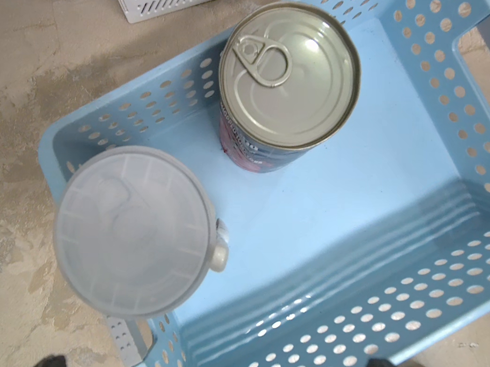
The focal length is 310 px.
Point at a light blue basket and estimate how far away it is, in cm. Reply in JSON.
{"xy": [421, 219], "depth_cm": 26.5}
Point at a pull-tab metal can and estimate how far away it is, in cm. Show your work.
Pixel: (290, 63)
Opposite edges: (219, 88), (359, 84)
Size in the image = √((359 − 219)² + (88 − 84)²) = 140 px
True size ≈ 7.2 cm
Distance = focal length × true size / size in the image = 310 × 7.2 / 140 = 15.9 cm
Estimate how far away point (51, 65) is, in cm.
27.5
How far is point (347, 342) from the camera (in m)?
0.214
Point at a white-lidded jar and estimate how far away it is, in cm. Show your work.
Pixel: (140, 244)
Opposite edges: (87, 162), (181, 303)
Size in the image = √((181 − 87)² + (303 − 162)²) = 169 px
True size ≈ 6.3 cm
Distance = focal length × true size / size in the image = 310 × 6.3 / 169 = 11.6 cm
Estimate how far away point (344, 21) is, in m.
0.250
